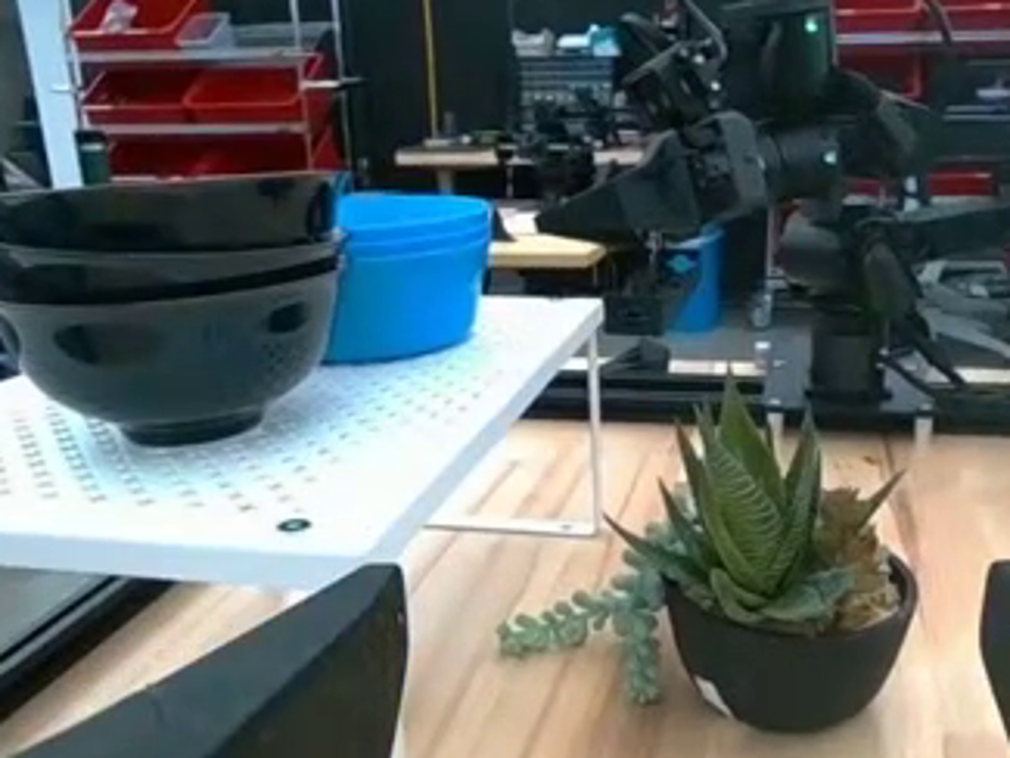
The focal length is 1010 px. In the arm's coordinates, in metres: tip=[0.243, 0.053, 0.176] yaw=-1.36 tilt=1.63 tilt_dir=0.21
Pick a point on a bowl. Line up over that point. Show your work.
Bowl: at (166, 368)
Going straight down, the gripper lands: below the image
Error right in the image ≈ -0.148 m
Error up in the image ≈ 0.198 m
Image right, in the arm's axes = (cos(yaw), sin(yaw)) = (cos(-1.36), sin(-1.36)) = (0.209, -0.978)
Image up, in the arm's axes = (-sin(yaw), cos(yaw)) = (0.978, 0.209)
Move = error right · image right + error up · image up = -0.148 · (0.209, -0.978) + 0.198 · (0.978, 0.209) = (0.163, 0.186) m
Target = tip + move = (0.243, 0.053) + (0.163, 0.186) = (0.406, 0.239) m
Length of the move = √(0.163² + 0.186²) = 0.247 m
Lined up to begin with (within 0.02 m)? 0.247 ≥ 0.02, so no
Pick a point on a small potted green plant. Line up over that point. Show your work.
Small potted green plant: at (781, 588)
Going straight down, the gripper lands: below the image
Error right in the image ≈ 0.050 m
Error up in the image ≈ 0.248 m
Image right, in the arm's axes = (cos(yaw), sin(yaw)) = (cos(-1.36), sin(-1.36)) = (0.209, -0.978)
Image up, in the arm's axes = (-sin(yaw), cos(yaw)) = (0.978, 0.209)
Move = error right · image right + error up · image up = 0.050 · (0.209, -0.978) + 0.248 · (0.978, 0.209) = (0.253, 0.003) m
Target = tip + move = (0.243, 0.053) + (0.253, 0.003) = (0.496, 0.056) m
Length of the move = √(0.253² + 0.003²) = 0.253 m
Lined up to begin with (within 0.02 m)? 0.253 ≥ 0.02, so no
